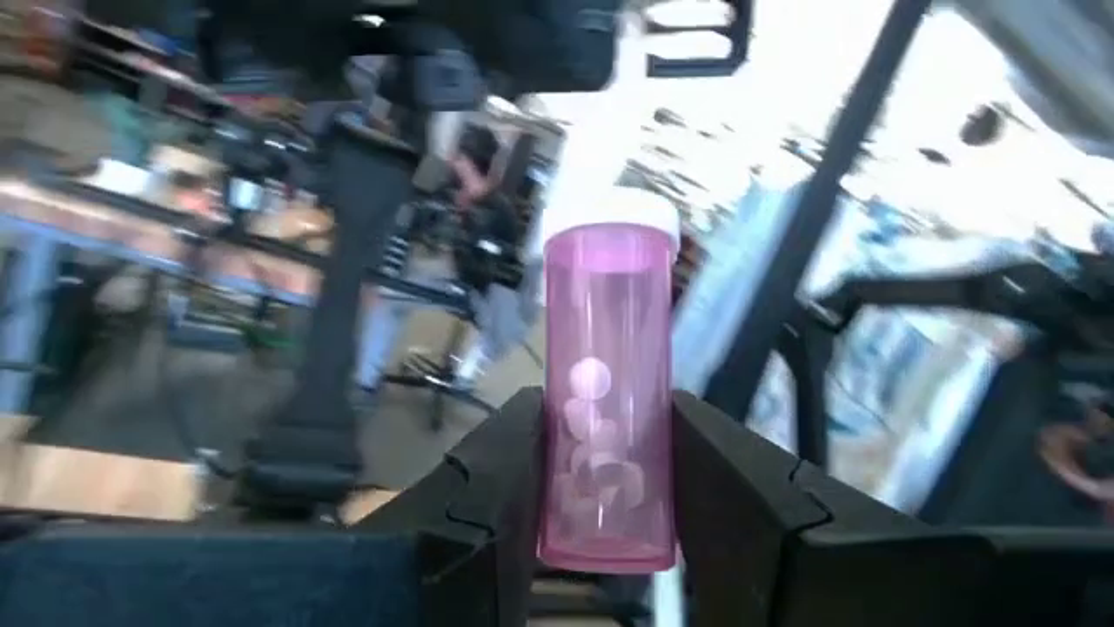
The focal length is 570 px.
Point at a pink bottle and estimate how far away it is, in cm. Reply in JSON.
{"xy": [613, 241], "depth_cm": 10.0}
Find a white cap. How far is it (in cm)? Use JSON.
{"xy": [629, 206], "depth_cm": 10.1}
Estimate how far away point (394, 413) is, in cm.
259.2
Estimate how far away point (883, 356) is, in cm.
247.0
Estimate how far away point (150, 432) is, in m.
1.729
